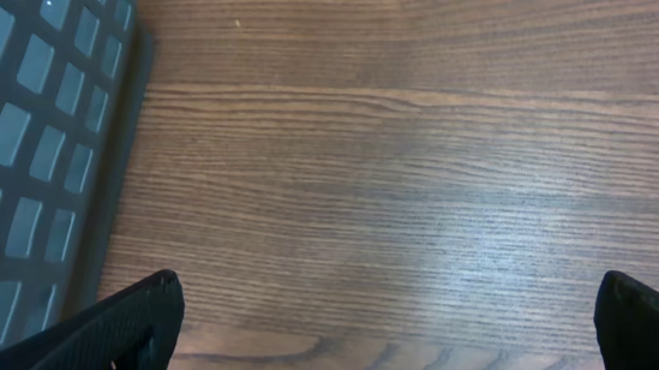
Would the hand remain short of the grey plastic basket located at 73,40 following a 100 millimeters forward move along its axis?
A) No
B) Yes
B
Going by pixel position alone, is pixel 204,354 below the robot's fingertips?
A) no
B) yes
B
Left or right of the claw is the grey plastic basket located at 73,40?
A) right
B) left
B
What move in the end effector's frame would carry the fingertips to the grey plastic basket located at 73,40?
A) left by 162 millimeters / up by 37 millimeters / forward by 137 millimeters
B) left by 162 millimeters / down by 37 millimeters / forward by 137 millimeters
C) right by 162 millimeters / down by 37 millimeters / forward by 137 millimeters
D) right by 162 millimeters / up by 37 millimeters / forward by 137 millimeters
A
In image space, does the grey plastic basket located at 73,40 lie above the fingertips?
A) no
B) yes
B
